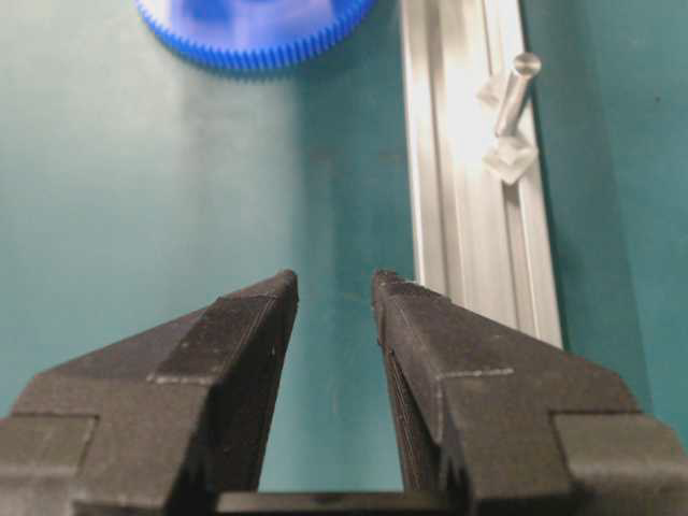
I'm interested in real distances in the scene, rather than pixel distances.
Measured point to point, the spot at pixel (155,210) and the spot at pixel (472,108) are 6.6 in apart.
Judging by eye, the spot at pixel (238,48) is 14.7 in from the camera.
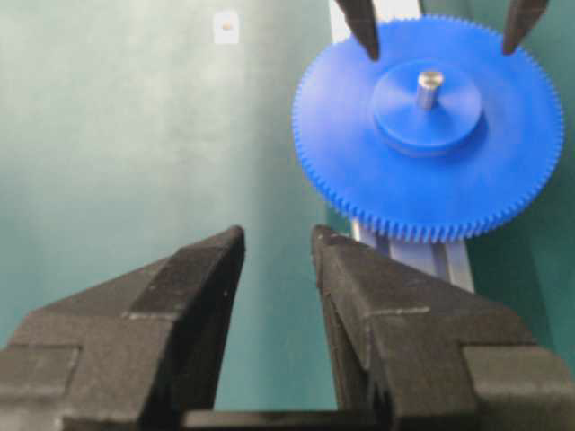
Measured point to point, the spot at pixel (250,227) and the spot at pixel (319,340) are 3.3 in apart.
Judging by eye, the spot at pixel (545,187) is 14.2 in from the camera.
